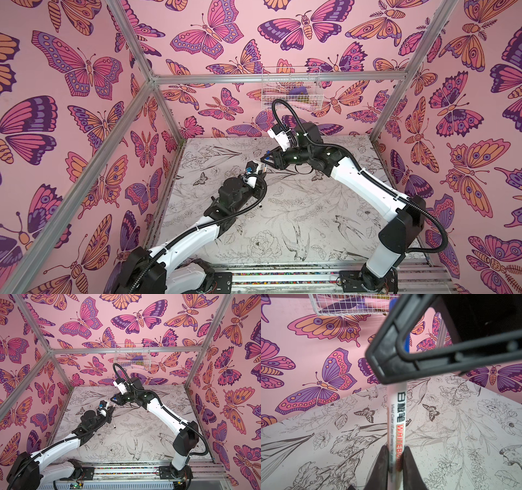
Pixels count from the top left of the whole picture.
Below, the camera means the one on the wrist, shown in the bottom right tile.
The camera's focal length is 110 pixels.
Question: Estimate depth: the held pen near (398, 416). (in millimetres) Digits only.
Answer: 77

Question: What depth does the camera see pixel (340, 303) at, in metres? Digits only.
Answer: 0.256

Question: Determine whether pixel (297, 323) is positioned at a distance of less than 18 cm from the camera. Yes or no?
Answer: no

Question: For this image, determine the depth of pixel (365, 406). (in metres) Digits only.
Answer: 0.483

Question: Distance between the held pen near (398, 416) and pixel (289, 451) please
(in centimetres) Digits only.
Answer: 43.5

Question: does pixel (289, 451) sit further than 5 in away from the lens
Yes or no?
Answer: yes

